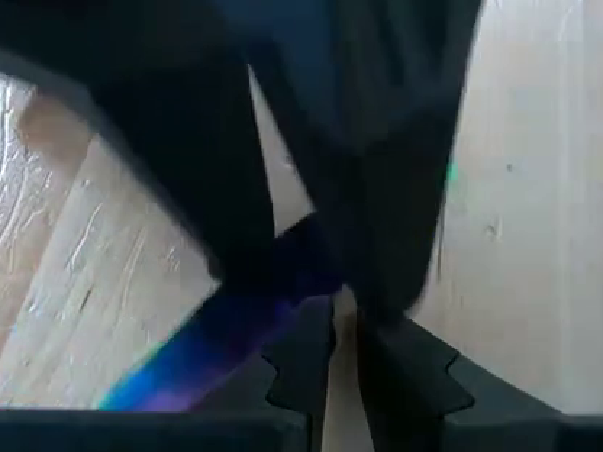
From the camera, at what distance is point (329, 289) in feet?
0.35

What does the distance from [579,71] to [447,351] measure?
9.0 centimetres

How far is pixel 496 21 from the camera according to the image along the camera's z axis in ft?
0.42

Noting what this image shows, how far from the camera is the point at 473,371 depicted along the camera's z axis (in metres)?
0.07

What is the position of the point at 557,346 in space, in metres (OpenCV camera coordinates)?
(0.054, 0.025, 0.097)

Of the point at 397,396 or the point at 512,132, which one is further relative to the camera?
the point at 512,132

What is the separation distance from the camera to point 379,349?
0.275 feet

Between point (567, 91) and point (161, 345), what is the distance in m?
0.12

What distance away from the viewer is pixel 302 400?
60 mm

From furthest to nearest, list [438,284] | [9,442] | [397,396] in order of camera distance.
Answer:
[438,284] → [397,396] → [9,442]

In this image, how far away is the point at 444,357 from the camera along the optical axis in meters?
0.07

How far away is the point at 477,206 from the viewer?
11.1 centimetres

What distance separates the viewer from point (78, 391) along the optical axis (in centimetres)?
10.1

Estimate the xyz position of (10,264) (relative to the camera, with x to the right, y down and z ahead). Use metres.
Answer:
(-0.070, 0.009, 0.112)

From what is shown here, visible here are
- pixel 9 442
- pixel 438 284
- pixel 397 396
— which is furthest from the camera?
pixel 438 284

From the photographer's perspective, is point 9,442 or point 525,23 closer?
point 9,442

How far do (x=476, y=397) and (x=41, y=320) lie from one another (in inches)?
3.72

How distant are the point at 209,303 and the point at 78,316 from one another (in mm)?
31

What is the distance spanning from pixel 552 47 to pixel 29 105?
0.14 m

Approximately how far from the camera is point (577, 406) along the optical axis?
0.308 ft

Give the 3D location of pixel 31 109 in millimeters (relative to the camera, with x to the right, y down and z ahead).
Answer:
(-73, -32, 126)

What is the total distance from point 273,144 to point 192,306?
4.5 cm
